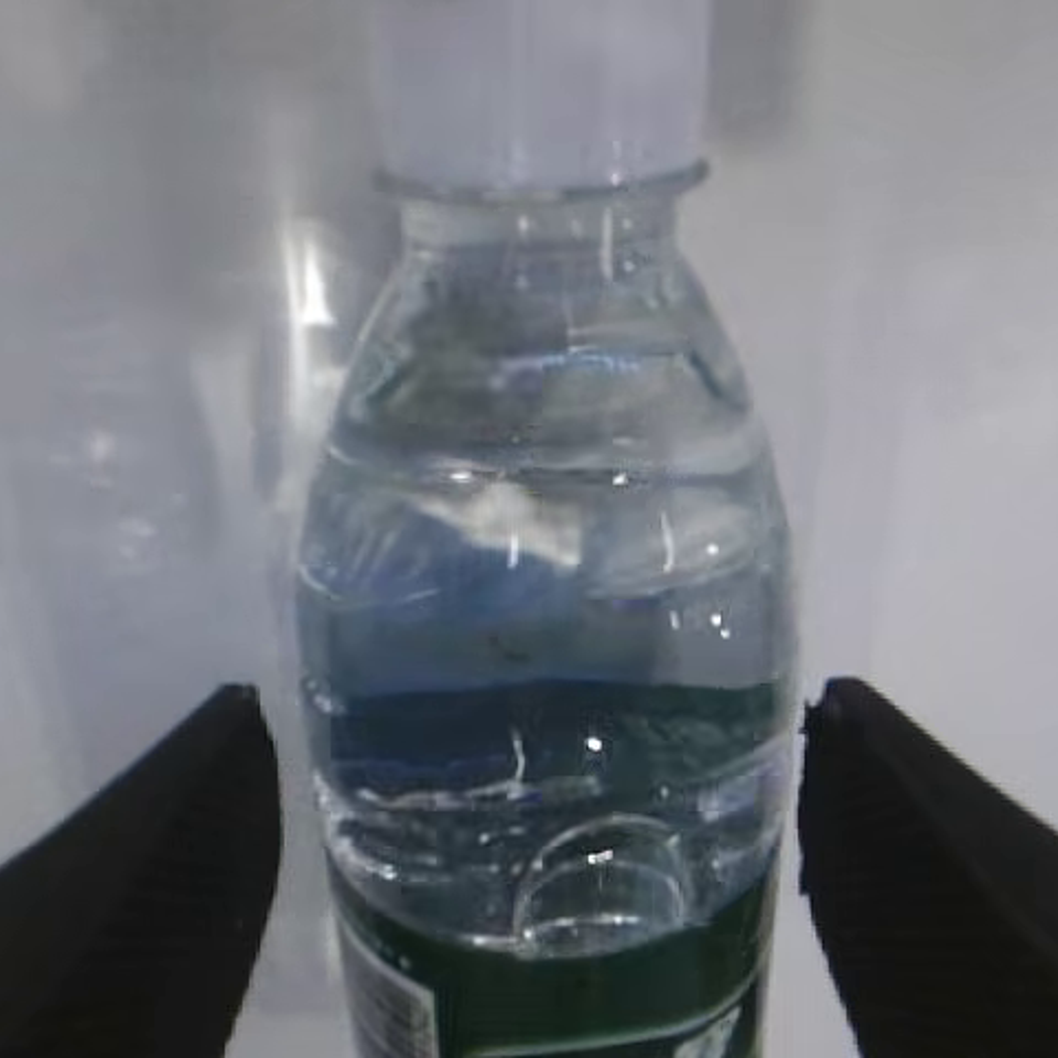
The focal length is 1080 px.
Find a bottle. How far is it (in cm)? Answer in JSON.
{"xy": [602, 893], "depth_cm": 12.4}
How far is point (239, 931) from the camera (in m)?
0.10
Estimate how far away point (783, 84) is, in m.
0.14
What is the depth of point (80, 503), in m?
0.15
